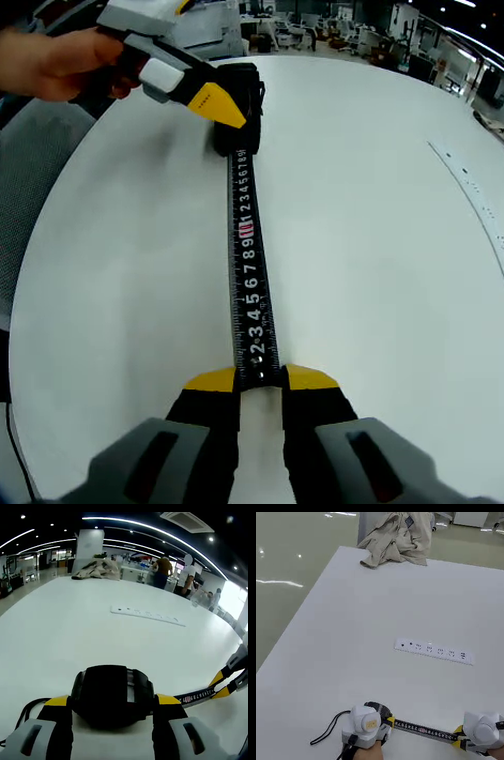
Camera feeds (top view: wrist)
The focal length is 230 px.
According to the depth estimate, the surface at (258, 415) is 11.0cm from the camera.
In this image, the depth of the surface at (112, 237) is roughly 17.9cm.
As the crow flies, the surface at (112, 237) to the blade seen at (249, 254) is 13.1cm.
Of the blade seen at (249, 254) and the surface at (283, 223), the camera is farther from the surface at (283, 223).
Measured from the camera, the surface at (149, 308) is 14.7cm away.
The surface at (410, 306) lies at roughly 13.3cm from the camera.
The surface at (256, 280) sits 13.4cm from the camera.
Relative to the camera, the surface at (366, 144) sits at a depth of 21.8cm.
